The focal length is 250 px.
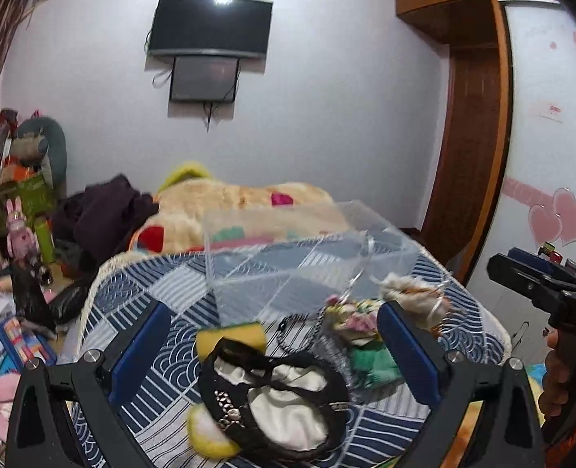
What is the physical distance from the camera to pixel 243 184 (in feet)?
5.368

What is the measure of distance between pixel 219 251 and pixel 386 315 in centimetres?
31.7

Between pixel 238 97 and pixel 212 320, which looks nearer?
pixel 212 320

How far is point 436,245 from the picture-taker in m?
2.106

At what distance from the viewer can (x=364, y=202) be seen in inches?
80.25

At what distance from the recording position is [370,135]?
70.05 inches

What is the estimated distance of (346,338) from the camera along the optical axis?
0.201 meters

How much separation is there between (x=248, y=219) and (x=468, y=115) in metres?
2.302

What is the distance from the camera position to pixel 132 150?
1.281m

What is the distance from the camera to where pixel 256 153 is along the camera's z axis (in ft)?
5.163

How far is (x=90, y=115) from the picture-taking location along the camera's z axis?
1067mm

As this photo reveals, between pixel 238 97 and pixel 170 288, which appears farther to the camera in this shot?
pixel 238 97

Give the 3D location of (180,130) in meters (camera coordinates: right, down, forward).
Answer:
(-0.660, -0.641, 1.345)

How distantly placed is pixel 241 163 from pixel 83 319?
1.450m

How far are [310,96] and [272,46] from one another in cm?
43.5

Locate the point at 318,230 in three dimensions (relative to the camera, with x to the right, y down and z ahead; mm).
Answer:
(52, -6, 425)

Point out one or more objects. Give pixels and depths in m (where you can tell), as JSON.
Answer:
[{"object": "beige blanket", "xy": [233, 205]}, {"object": "clear plastic box", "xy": [295, 254]}, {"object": "black-and-white lace garment", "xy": [274, 400]}, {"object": "blue-and-white patterned cloth", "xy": [379, 424], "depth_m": 0.159}, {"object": "yellow puff", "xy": [206, 436], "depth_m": 0.125}, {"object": "TV", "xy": [211, 26], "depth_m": 1.048}]

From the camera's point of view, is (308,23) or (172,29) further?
(308,23)
